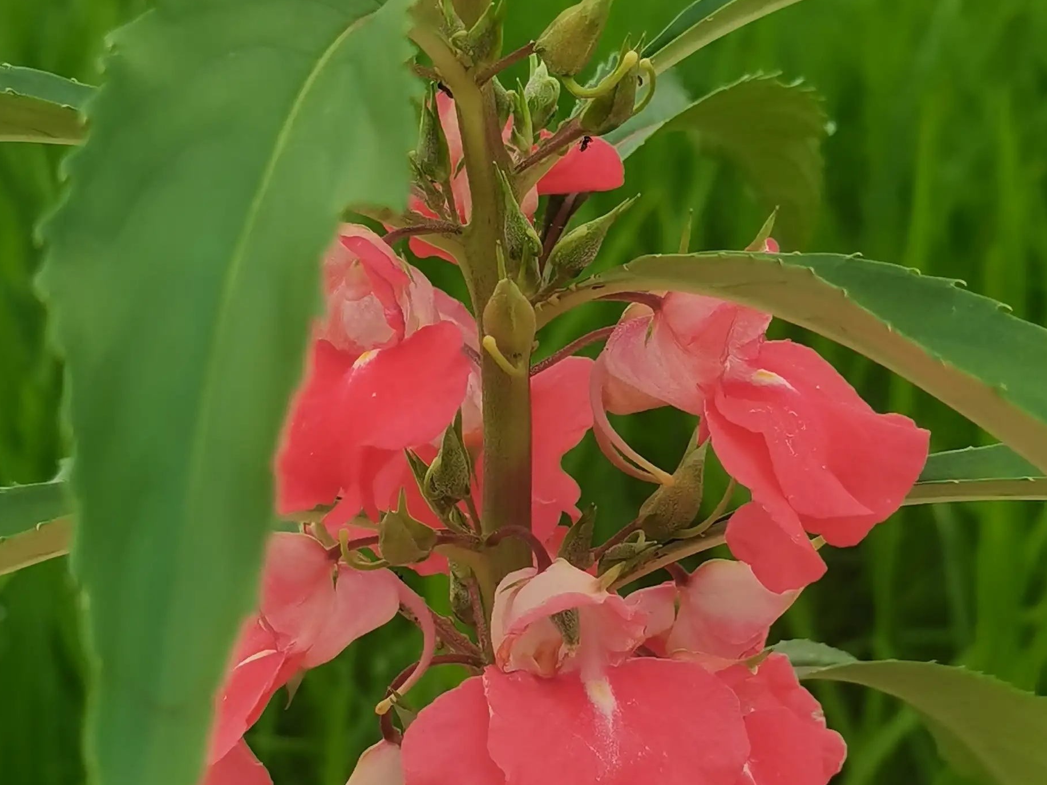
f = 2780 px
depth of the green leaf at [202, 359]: 20.2 cm
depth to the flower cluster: 26.9 cm
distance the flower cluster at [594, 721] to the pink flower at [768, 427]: 3.4 cm
